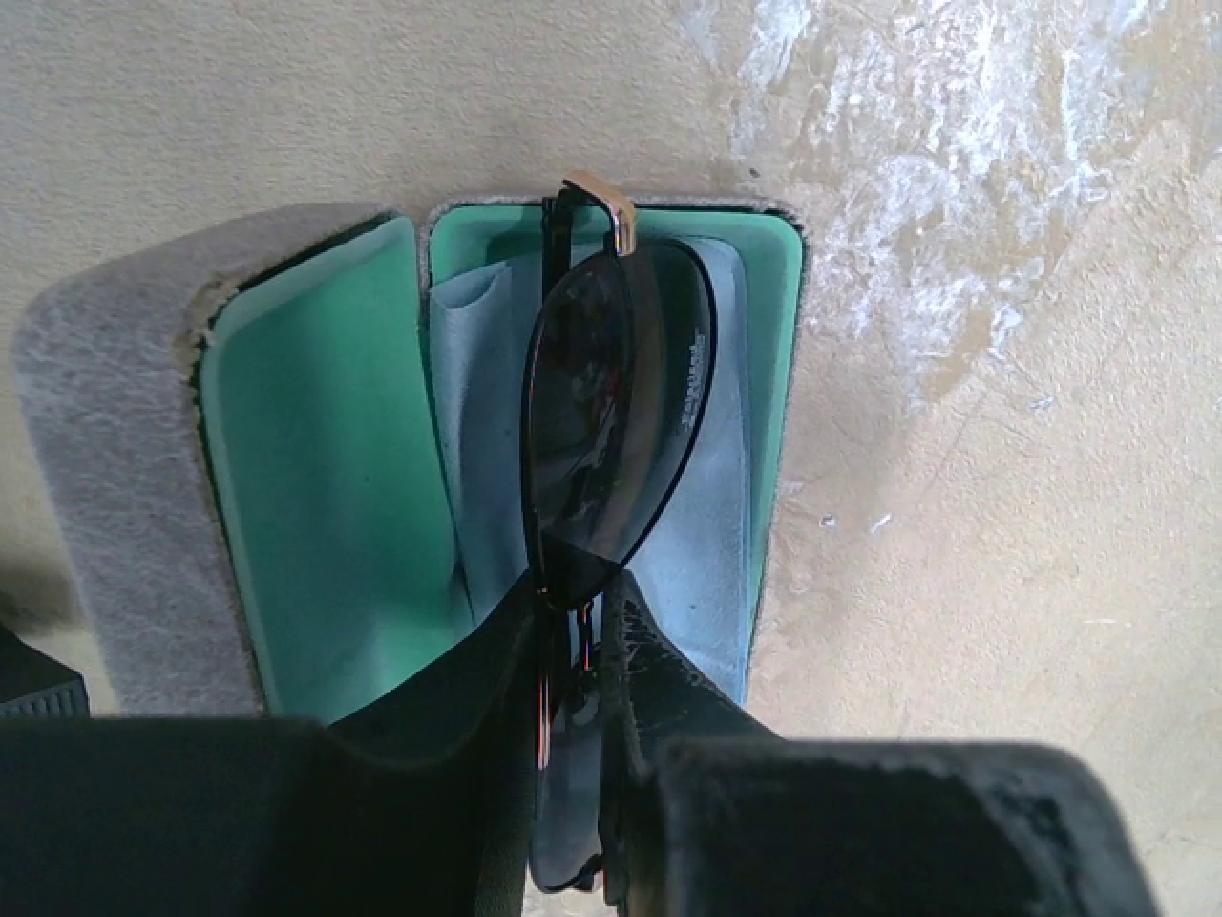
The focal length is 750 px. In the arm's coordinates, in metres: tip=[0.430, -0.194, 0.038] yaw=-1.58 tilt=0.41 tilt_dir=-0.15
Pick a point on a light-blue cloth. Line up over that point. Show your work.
Light-blue cloth: pixel (697, 554)
Where the gripper would land: (579, 590)
Gap right in the image ≈ 0.025 m
Gap up in the image ≈ 0.000 m
Image right, in the arm's axes = (cos(yaw), sin(yaw)) = (cos(-1.58), sin(-1.58)) = (-0.009, -1.000)
Image up, in the arm's axes = (-sin(yaw), cos(yaw)) = (1.000, -0.009)
Move = gap right × image right + gap up × image up = 0.025 × (-0.009, -1.000) + 0.000 × (1.000, -0.009) = (0.000, -0.025) m
Goal = tip + move = (0.430, -0.194) + (0.000, -0.025) = (0.430, -0.219) m
Distance to move = √(0.000² + (-0.025)²) = 0.025 m
Lined up already (within 0.02 m)? 0.025 ≥ 0.02, so no
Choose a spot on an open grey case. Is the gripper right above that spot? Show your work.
Open grey case: pixel (115, 440)
Where the gripper would land: (579, 590)
Gap right in the image ≈ -0.039 m
Gap up in the image ≈ 0.062 m
Image right, in the arm's axes = (cos(yaw), sin(yaw)) = (cos(-1.58), sin(-1.58)) = (-0.009, -1.000)
Image up, in the arm's axes = (-sin(yaw), cos(yaw)) = (1.000, -0.009)
Move = gap right × image right + gap up × image up = -0.039 × (-0.009, -1.000) + 0.062 × (1.000, -0.009) = (0.062, 0.038) m
Goal = tip + move = (0.430, -0.194) + (0.062, 0.038) = (0.492, -0.156) m
Distance to move = √(0.062² + 0.038²) = 0.073 m
Lined up (within 0.02 m)? 0.073 ≥ 0.02, so no
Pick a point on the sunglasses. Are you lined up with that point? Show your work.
Sunglasses: pixel (615, 411)
Where the gripper would land: (579, 590)
Gap right in the image ≈ 0.007 m
Gap up in the image ≈ 0.041 m
Image right, in the arm's axes = (cos(yaw), sin(yaw)) = (cos(-1.58), sin(-1.58)) = (-0.009, -1.000)
Image up, in the arm's axes = (-sin(yaw), cos(yaw)) = (1.000, -0.009)
Move = gap right × image right + gap up × image up = 0.007 × (-0.009, -1.000) + 0.041 × (1.000, -0.009) = (0.041, -0.007) m
Goal = tip + move = (0.430, -0.194) + (0.041, -0.007) = (0.471, -0.201) m
Distance to move = √(0.041² + (-0.007)²) = 0.042 m
Lined up (within 0.02 m)? 0.042 ≥ 0.02, so no
